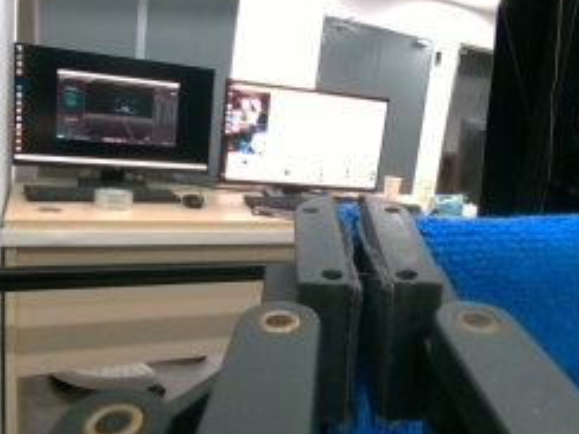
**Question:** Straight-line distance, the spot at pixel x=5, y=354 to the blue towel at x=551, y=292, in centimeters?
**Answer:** 141.1 cm or so.

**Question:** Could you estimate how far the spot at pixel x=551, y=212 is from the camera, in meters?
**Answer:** 1.494 m.

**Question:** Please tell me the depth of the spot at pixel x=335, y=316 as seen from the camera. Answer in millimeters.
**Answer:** The spot at pixel x=335, y=316 sits about 80 mm away.

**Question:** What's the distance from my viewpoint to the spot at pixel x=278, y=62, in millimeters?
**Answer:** The depth is 4060 mm.

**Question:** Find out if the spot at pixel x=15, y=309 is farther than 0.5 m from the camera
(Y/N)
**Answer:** Y

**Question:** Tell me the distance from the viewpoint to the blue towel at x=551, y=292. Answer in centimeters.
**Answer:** I'd say 14.2 cm.

